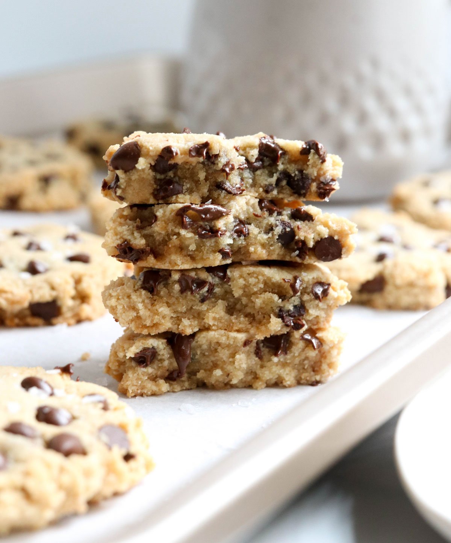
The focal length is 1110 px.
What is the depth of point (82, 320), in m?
0.386
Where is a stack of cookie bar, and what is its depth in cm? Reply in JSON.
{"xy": [223, 261], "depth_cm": 31.9}
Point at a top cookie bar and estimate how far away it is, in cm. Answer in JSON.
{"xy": [217, 169], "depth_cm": 31.4}
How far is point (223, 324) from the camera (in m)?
0.331
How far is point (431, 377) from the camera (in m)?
0.321
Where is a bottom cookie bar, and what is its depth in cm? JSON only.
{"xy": [222, 360], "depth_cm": 33.4}
